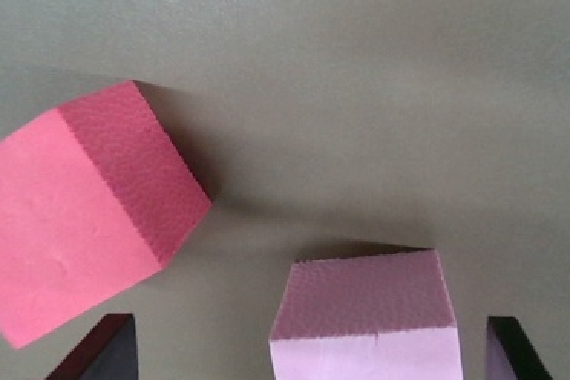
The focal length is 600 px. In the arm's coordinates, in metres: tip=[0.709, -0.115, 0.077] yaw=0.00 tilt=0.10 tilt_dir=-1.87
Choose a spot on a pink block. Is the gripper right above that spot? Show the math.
Pink block: at (366, 365)
Going straight down, the gripper lands at: (328, 240)
Error right in the picture ≈ 0.015 m
Error up in the picture ≈ -0.020 m
Picture right, in the arm's axes = (cos(yaw), sin(yaw)) = (cos(0.00), sin(0.00)) = (1.000, 0.000)
Picture up, in the arm's axes = (-sin(yaw), cos(yaw)) = (0.000, 1.000)
Move = error right × picture right + error up × picture up = 0.015 × (1.000, 0.000) + (-0.020) × (0.000, 1.000) = (0.015, -0.020) m
Goal = tip + move = (0.709, -0.115) + (0.015, -0.020) = (0.724, -0.135) m
Distance to move = √(0.015² + (-0.020)²) = 0.025 m
Lined up (within 0.02 m)? 0.025 ≥ 0.02, so no
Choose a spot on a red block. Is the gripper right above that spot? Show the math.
Red block: at (62, 212)
Going straight down, the gripper lands at: (328, 240)
Error right in the picture ≈ -0.079 m
Error up in the picture ≈ 0.032 m
Picture right, in the arm's axes = (cos(yaw), sin(yaw)) = (cos(0.00), sin(0.00)) = (1.000, 0.000)
Picture up, in the arm's axes = (-sin(yaw), cos(yaw)) = (0.000, 1.000)
Move = error right × picture right + error up × picture up = -0.079 × (1.000, 0.000) + 0.032 × (0.000, 1.000) = (-0.079, 0.032) m
Goal = tip + move = (0.709, -0.115) + (-0.079, 0.032) = (0.630, -0.083) m
Distance to move = √((-0.079)² + 0.032²) = 0.085 m
Lined up (within 0.02 m)? 0.085 ≥ 0.02, so no
